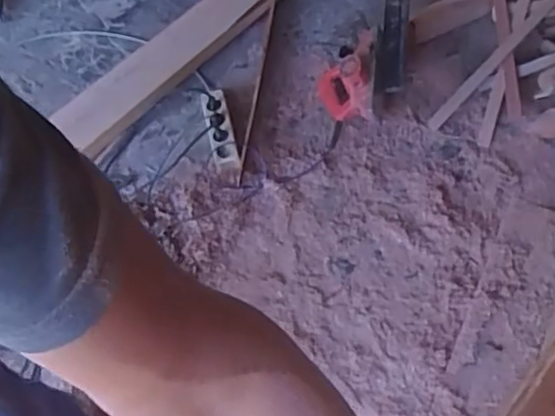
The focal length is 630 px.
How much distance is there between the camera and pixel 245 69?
1.568 metres

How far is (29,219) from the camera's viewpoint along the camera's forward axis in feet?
0.743

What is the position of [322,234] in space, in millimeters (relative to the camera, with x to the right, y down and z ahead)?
(99, 59, 1402)

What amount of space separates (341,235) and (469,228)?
29.0 centimetres

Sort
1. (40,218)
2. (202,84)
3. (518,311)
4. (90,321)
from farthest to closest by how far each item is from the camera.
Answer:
(202,84) → (518,311) → (90,321) → (40,218)

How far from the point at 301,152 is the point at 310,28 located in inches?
14.89

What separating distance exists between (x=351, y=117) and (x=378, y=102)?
7.5 cm

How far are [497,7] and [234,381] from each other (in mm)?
1639

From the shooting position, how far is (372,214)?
56.84 inches

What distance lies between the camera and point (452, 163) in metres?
1.517

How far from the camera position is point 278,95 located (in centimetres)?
154.5

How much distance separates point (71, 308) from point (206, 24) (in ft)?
4.636

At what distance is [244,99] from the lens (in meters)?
1.500

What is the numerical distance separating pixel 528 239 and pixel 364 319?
1.377 ft

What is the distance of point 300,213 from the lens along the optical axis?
4.618ft

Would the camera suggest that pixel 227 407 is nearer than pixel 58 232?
No

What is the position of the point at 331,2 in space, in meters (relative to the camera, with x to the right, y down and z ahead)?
(0.146, -0.552, 1.688)

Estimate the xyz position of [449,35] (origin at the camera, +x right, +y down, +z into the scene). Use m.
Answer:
(0.454, -0.456, 1.676)

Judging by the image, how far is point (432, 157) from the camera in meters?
1.516

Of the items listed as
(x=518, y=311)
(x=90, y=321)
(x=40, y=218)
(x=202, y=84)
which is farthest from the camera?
(x=202, y=84)

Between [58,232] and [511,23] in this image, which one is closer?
[58,232]

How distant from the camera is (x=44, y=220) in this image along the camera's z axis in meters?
0.230

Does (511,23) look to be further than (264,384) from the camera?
Yes
